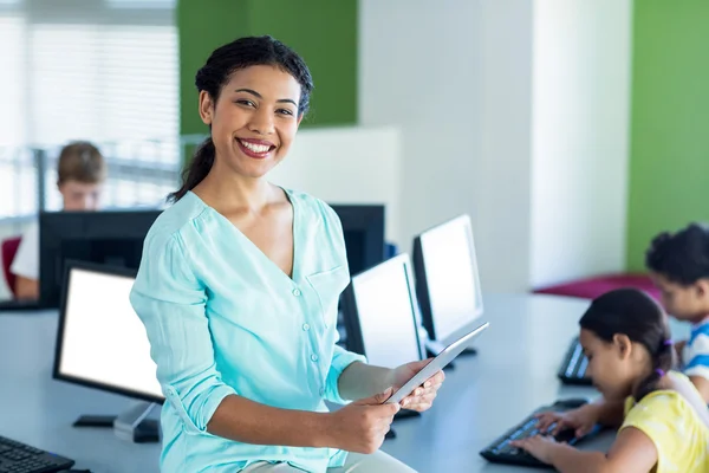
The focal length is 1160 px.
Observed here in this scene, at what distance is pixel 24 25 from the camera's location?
8445 mm

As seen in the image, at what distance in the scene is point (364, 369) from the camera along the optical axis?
193 cm

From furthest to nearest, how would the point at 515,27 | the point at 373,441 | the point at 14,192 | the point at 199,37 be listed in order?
1. the point at 199,37
2. the point at 14,192
3. the point at 515,27
4. the point at 373,441

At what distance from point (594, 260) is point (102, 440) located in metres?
3.79

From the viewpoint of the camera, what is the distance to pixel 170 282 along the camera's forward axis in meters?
1.72

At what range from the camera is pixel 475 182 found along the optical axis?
558 cm

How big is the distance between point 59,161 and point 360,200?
208 centimetres

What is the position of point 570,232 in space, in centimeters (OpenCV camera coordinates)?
(105, -2, 563)

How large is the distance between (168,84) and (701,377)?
227 inches

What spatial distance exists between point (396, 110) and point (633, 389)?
12.0ft

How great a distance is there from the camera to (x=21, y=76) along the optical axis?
8.43 metres

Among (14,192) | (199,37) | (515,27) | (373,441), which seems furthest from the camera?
(199,37)

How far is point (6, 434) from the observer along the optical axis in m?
2.48

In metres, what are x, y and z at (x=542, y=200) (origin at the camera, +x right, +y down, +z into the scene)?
(0.88, -0.17, 5.41)

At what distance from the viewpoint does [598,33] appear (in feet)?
18.2

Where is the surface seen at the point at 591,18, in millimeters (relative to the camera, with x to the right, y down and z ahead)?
(1124, -1034, 5496)

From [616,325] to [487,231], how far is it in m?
3.20

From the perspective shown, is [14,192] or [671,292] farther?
[14,192]

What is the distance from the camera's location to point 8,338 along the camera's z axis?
3297 mm

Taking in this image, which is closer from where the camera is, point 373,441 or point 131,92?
point 373,441

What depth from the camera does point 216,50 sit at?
71.5 inches

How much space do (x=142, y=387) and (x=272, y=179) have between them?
2.84 m

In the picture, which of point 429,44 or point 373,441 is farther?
point 429,44
